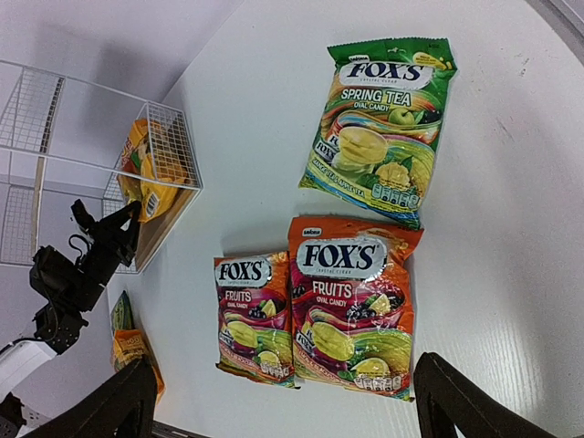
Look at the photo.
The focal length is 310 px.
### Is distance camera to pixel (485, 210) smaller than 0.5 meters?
Yes

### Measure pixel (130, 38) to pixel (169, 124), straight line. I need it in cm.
About 22.1 centimeters

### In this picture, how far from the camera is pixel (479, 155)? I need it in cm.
About 21.1 centimeters

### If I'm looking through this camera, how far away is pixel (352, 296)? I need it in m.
About 0.237 meters

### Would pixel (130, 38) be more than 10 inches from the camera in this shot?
Yes

